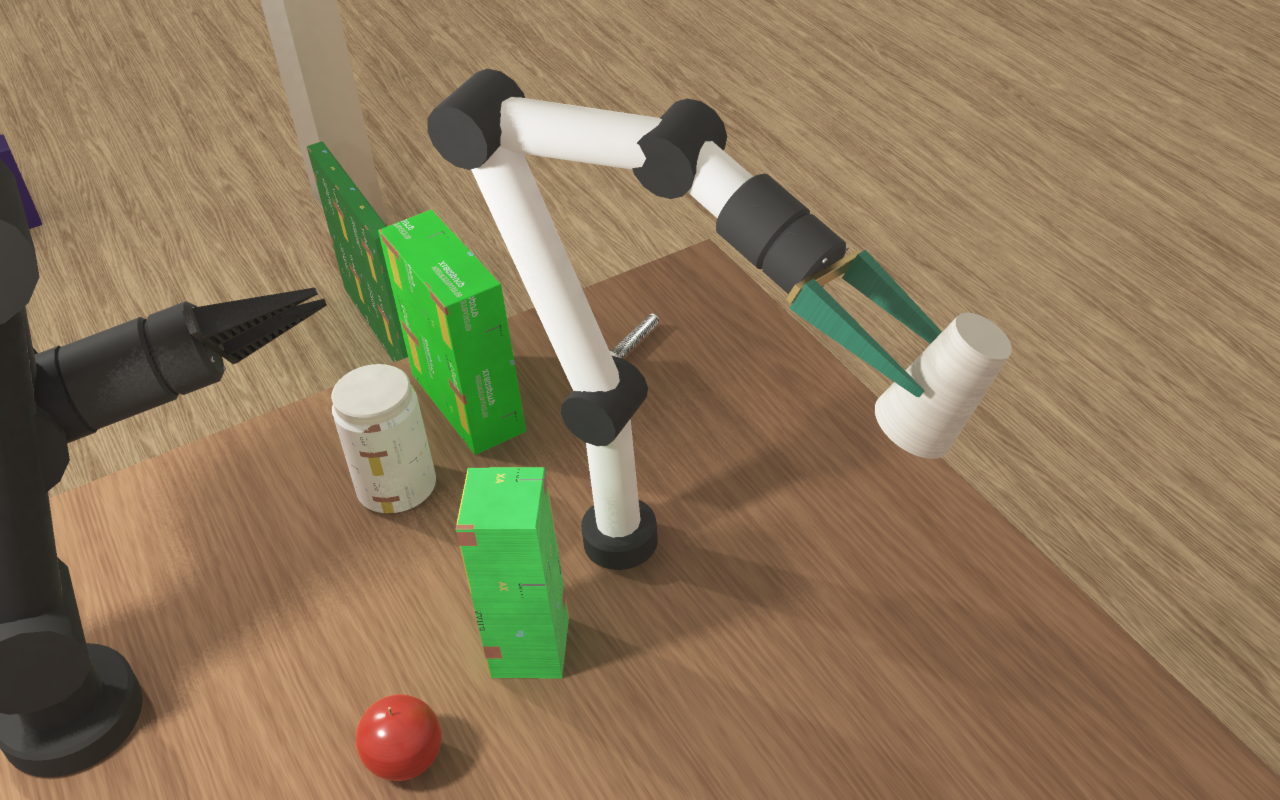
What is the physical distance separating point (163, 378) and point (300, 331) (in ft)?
6.359

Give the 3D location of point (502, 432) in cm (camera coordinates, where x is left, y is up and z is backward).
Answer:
(15.2, -3.6, -152.2)

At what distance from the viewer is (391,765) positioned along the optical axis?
1.182m

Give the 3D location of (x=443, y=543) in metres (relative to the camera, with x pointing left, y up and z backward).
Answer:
(0.204, -0.149, -1.427)

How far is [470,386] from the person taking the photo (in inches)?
57.35

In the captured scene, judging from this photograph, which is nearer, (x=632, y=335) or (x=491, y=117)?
(x=491, y=117)

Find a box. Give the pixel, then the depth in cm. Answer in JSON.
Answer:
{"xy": [514, 571], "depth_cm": 118.9}

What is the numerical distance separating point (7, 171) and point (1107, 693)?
100.9 centimetres

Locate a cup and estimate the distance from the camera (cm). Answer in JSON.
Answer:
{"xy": [945, 386], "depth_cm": 102.7}

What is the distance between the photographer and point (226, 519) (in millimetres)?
1473

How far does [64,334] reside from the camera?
10.003ft

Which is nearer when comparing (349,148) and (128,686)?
(128,686)

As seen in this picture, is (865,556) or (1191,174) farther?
(1191,174)

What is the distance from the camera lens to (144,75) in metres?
3.899

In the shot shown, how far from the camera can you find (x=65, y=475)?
8.915 feet

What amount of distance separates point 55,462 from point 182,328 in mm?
148

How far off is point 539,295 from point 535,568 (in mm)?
235

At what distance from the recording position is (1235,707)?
2.156 meters

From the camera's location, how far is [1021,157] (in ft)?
10.859
